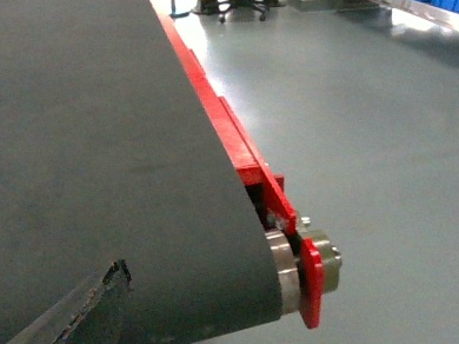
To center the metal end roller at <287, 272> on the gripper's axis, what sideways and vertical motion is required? Right by 0.1 inches, then down by 9.2 inches
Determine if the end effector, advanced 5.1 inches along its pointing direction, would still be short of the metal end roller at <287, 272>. Yes
